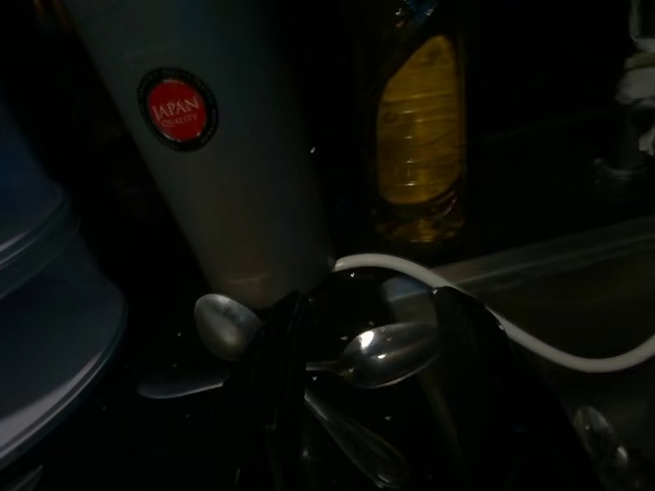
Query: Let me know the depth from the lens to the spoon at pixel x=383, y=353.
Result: 24.7 cm
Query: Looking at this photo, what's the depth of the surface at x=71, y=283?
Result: 36.7 cm
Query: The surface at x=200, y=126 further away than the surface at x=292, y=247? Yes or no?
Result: no
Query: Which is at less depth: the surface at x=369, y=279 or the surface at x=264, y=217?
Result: the surface at x=264, y=217
